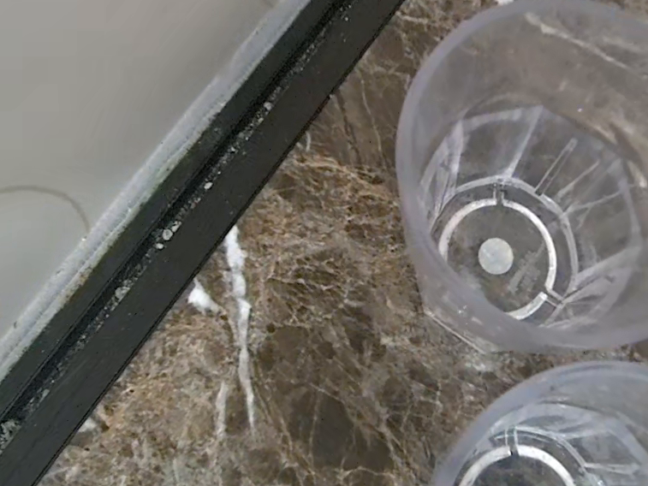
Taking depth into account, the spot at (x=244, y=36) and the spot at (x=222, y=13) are 24 millimeters apart.
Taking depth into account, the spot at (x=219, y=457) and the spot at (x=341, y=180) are 103 millimeters apart.
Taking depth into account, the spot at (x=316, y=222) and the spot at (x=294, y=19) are 126 millimeters apart.
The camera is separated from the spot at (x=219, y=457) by 205 millimeters.
